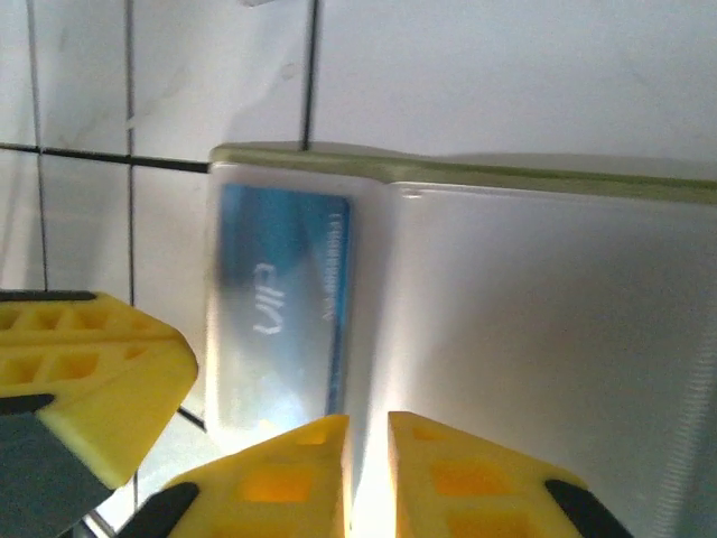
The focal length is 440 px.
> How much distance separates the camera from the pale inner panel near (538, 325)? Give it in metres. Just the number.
0.087
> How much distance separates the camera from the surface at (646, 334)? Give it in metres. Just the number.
0.076
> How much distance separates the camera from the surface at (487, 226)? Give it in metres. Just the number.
0.089
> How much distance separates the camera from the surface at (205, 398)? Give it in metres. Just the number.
0.166
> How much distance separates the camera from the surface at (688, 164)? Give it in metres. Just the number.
0.075
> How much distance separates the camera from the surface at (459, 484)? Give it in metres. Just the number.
0.071
